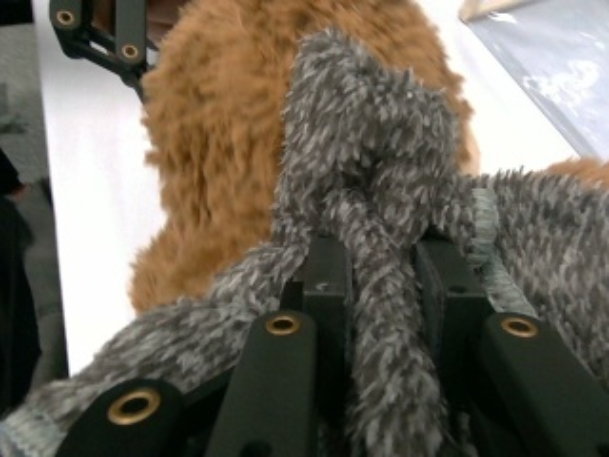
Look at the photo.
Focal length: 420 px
[request] Is distance camera to pixel [379, 172] smaller than 46 mm? (Y/N)
[reply] N
[request] I want to know how far pixel [0, 160] is from pixel [364, 265]. I need it in millimeters. Digits only.
[reply] 534
[request] how far the scarf seen at [370, 122] from the bear seen at [217, 122]
I need it in millimeters. Digits only.
[reply] 79
[request] How far are pixel [379, 172] and pixel [2, 322] from each other? I need it in millimeters. Digits only.
[reply] 302
[request] How far is the bear seen at [217, 122] from me, looking through this camera? I need it in millimeters. Digits only.
[reply] 151
[request] Compare the scarf seen at [370, 122] with pixel [547, 347]: which one is closer to the camera?
[reply] pixel [547, 347]
[request] Please report the distance between the lens and pixel [364, 265]. I need it in millimeters. Digits only.
[reply] 85
[request] Could you estimate how far pixel [0, 160] is from the camera? I need it in millimeters. Digits only.
[reply] 482
